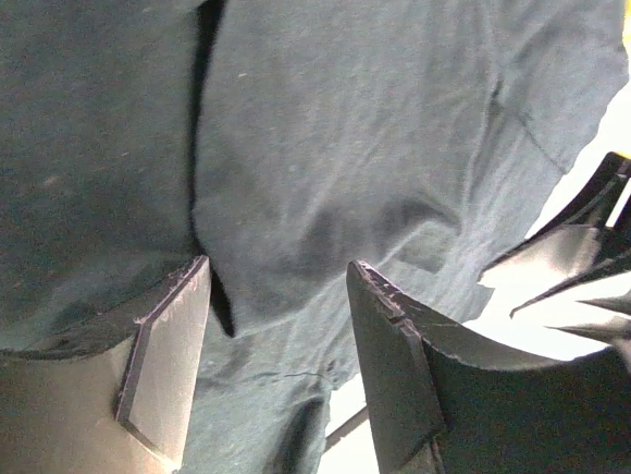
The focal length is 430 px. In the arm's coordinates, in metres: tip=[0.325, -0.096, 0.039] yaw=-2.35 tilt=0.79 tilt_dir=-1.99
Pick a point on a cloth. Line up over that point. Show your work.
Cloth: at (397, 106)
Going straight down, the gripper lands at: (239, 242)
Offset right in the picture: about 0.093 m
Offset up in the picture: about 0.031 m
Picture right, in the arm's axes = (cos(yaw), sin(yaw)) = (cos(-2.35), sin(-2.35)) = (-0.703, -0.711)
Picture up, in the arm's axes = (-sin(yaw), cos(yaw)) = (0.711, -0.703)
Move = offset right * picture right + offset up * picture up = 0.093 * (-0.703, -0.711) + 0.031 * (0.711, -0.703) = (-0.043, -0.088) m
Goal = tip + move = (0.325, -0.096) + (-0.043, -0.088) = (0.282, -0.184) m
Distance to move = sqrt((-0.043)^2 + (-0.088)^2) = 0.098 m
Lined up before the move (within 0.02 m)? 0.098 >= 0.02, so no
